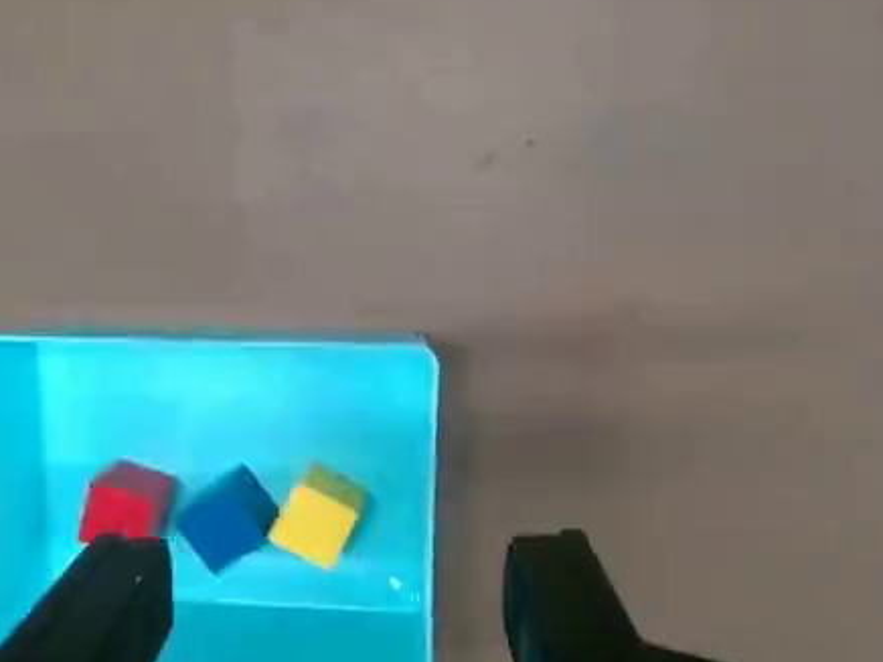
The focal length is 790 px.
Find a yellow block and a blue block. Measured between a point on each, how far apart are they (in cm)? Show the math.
Yellow block: pixel (312, 527), depth: about 54.1 cm
Blue block: pixel (227, 521), depth: about 54.9 cm
Difference in the image plane: about 6.1 cm
Depth difference = 54.9 - 54.1 = 0.8 cm
Distance = sqrt(difference in the image plane^2 + depth difference^2) = sqrt(6.1^2 + 0.8^2) = 6.2 cm
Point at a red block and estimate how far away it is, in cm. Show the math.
Position in the image: (128, 501)
Opposite edges: (87, 497), (164, 514)
Span in the image = sqrt((164 - 87)^2 + (514 - 497)^2) = 79 px
Real span: about 5.5 cm
Depth = focal length * real span / span in the image = 790 * 5.5 / 79 = 55.0 cm
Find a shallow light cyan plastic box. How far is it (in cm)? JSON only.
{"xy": [43, 414], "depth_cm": 60.2}
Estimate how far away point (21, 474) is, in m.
0.583
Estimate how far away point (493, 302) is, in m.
0.564
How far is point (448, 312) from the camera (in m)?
0.567
